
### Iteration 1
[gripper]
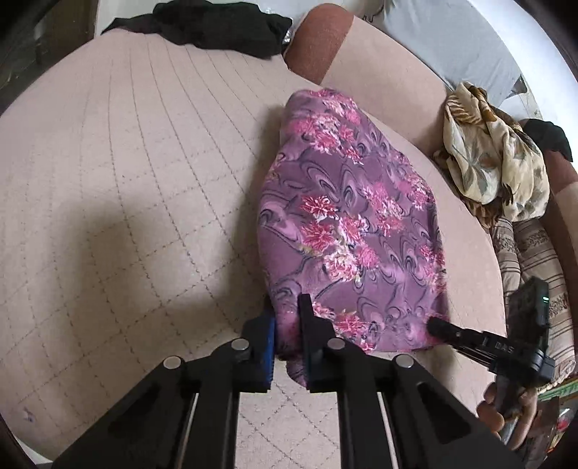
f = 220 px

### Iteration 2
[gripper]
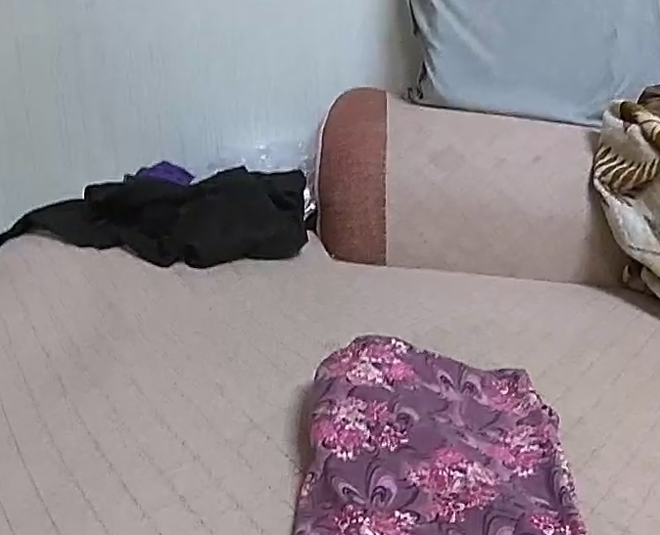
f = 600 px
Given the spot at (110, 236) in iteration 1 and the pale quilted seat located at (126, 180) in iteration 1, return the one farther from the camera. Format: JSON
{"result": "pale quilted seat located at (126, 180) in iteration 1"}

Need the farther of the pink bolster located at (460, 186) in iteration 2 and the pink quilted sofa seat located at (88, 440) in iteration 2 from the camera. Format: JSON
{"result": "pink bolster"}

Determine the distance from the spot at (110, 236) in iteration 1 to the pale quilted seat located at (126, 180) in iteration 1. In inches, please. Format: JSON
{"result_in": 2.1}

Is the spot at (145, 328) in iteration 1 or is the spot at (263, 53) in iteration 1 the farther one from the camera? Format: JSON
{"result": "spot at (263, 53) in iteration 1"}

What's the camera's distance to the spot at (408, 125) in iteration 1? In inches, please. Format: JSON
{"result_in": 18.2}

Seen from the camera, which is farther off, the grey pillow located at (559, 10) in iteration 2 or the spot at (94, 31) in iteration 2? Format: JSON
{"result": "spot at (94, 31) in iteration 2"}

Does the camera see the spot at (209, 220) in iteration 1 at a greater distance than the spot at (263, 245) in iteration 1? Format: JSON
{"result": true}

